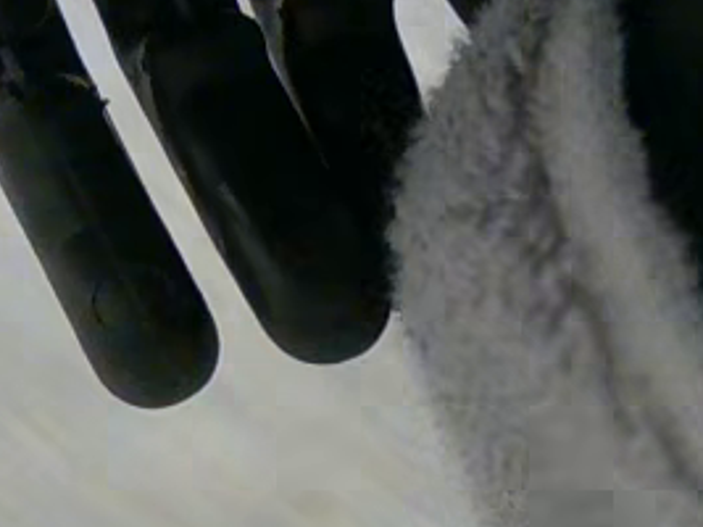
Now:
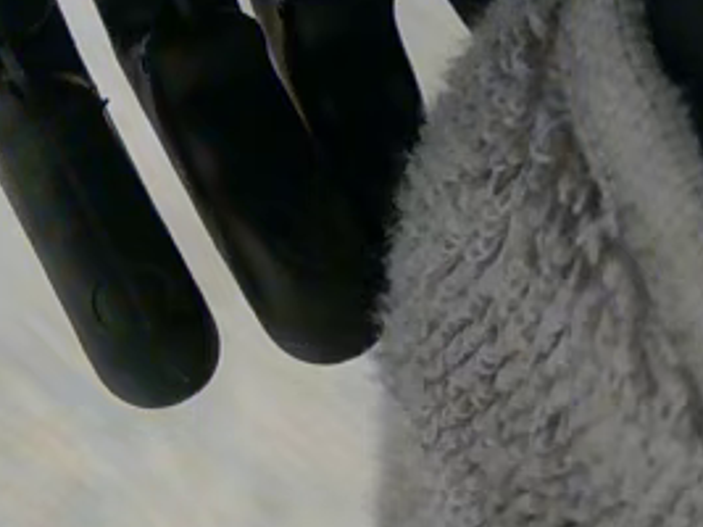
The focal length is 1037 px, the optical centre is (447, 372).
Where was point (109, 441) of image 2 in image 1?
out of view
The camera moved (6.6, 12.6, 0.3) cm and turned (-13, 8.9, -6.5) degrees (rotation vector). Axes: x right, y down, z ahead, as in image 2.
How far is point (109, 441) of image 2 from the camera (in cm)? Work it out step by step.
Match in image 1: out of view, so can't triangulate
Depth ≈ 55.4 cm
